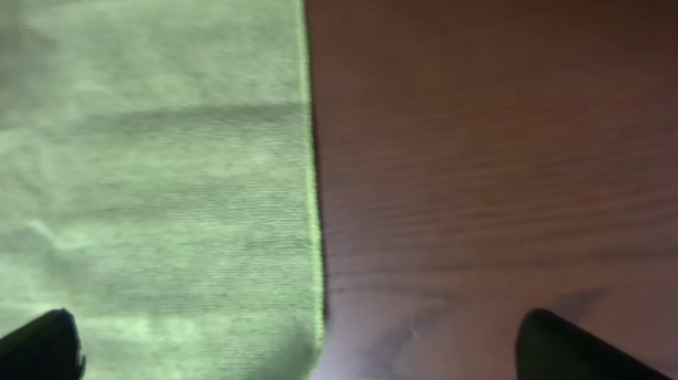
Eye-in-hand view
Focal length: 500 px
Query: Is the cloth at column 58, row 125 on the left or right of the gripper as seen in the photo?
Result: That's left.
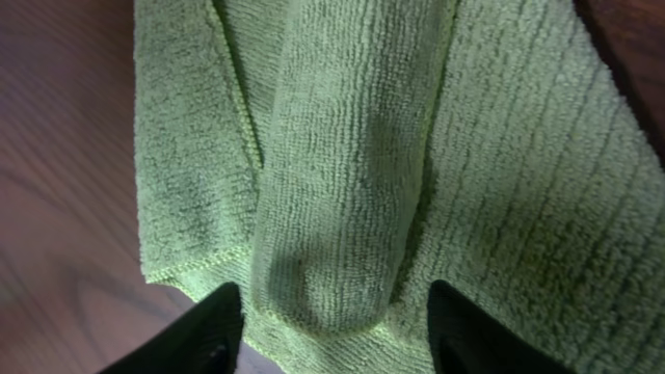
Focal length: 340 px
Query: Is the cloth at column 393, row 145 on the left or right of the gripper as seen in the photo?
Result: That's right.
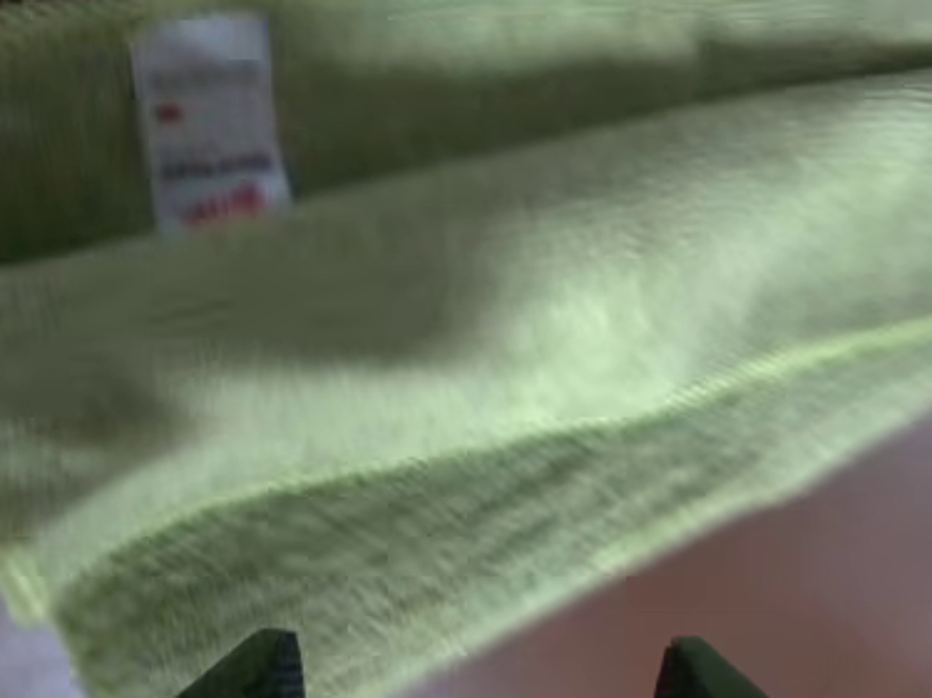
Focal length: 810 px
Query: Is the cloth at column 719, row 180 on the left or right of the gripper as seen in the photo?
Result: That's right.
